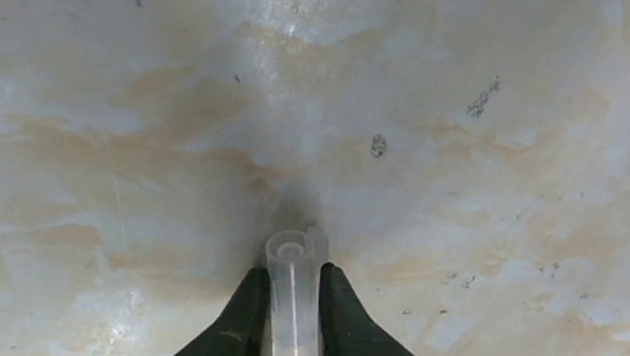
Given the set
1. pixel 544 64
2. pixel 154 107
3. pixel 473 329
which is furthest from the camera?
pixel 473 329

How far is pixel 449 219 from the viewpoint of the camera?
0.158 m

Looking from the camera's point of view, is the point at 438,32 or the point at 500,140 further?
the point at 500,140

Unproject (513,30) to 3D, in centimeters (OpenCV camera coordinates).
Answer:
(4.2, -3.1, 13.3)

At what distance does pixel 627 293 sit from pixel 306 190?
0.406ft

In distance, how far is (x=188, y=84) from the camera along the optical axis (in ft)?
0.387

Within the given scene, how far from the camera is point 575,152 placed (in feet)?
0.520

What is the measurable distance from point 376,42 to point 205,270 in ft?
0.211

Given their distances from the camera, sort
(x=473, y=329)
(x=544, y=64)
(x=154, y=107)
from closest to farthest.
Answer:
(x=154, y=107)
(x=544, y=64)
(x=473, y=329)

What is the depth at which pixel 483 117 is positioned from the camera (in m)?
0.144

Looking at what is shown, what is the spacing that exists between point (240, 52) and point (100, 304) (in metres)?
0.067

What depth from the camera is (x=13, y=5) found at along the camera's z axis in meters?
0.101

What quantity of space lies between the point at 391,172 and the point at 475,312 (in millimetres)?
63

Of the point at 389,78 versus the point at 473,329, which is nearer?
the point at 389,78

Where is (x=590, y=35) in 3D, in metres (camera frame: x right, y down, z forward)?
(0.061, -0.031, 0.140)

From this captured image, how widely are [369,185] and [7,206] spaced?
77 millimetres

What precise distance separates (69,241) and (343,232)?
0.062m

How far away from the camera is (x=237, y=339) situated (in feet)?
0.315

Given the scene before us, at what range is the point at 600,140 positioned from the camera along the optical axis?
0.159 m

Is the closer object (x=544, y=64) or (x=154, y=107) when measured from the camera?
(x=154, y=107)

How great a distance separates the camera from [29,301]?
134mm

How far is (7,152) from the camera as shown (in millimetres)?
114

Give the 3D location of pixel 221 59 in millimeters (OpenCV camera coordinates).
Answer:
(-18, -22, 117)
